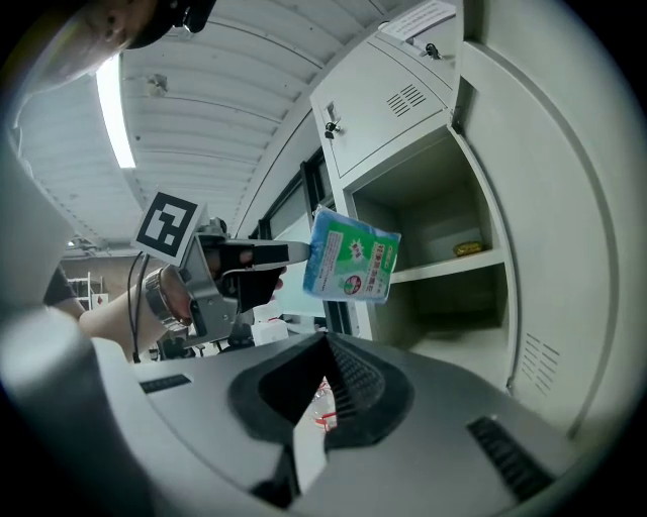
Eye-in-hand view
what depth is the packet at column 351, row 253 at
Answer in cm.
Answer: 20.5
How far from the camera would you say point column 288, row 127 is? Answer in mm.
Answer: 1320
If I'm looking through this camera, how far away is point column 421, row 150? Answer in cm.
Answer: 21.8
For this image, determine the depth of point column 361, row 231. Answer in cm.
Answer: 20.4
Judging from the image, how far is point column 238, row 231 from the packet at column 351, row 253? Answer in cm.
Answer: 386.0
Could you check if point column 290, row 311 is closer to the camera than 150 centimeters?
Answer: nope
